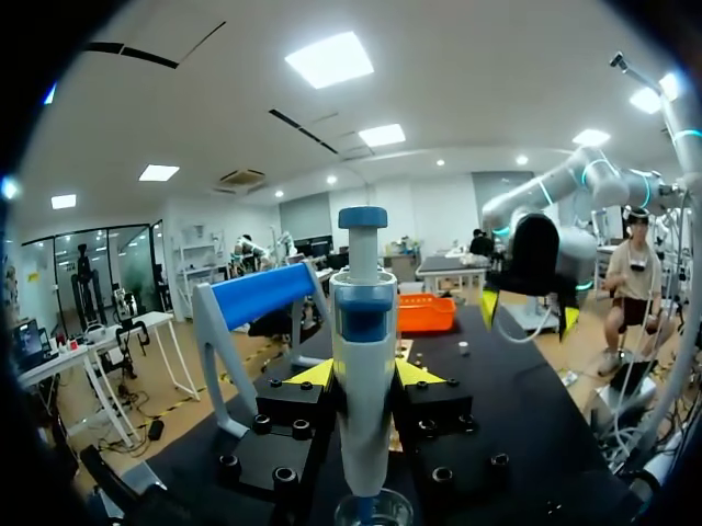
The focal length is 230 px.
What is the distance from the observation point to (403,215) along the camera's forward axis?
537.9cm

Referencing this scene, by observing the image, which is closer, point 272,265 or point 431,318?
point 431,318

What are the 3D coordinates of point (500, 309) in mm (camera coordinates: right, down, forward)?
(536, 136, 789)

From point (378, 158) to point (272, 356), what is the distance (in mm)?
3596

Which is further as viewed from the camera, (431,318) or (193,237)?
(193,237)

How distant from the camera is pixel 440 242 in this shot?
5.27m

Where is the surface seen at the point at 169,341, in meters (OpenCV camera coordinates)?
(-3.023, 1.045, 2.597)

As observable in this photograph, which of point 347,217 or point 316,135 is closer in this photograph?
point 347,217

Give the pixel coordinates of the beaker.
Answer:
[373,511]

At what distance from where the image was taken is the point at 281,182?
14.328 ft

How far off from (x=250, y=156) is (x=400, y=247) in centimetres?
314.8

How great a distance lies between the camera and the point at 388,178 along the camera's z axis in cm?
532.3

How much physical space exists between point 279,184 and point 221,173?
142.1 cm

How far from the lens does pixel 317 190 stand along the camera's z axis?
220.57 inches

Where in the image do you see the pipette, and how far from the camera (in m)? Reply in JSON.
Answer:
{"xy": [364, 363], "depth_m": 0.077}

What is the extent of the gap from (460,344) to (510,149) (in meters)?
4.35

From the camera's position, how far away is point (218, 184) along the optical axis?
12.172 ft

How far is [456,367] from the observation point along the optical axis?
47.6cm

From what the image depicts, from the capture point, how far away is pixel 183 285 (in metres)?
3.64
